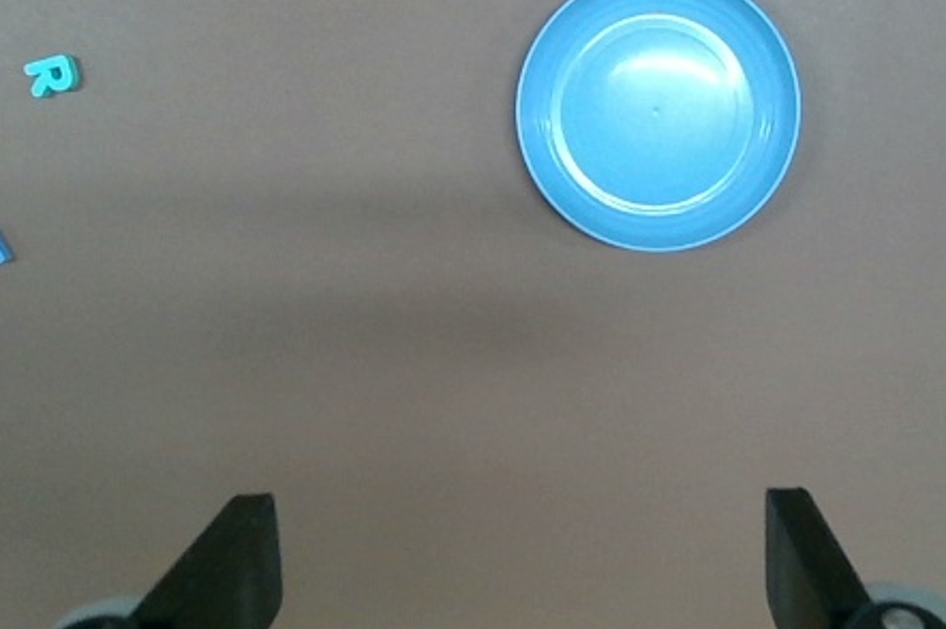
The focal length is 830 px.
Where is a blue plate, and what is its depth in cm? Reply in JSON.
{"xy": [655, 90], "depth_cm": 59.3}
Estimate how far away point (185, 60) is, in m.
0.608
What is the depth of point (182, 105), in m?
0.612
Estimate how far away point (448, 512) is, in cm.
64.4
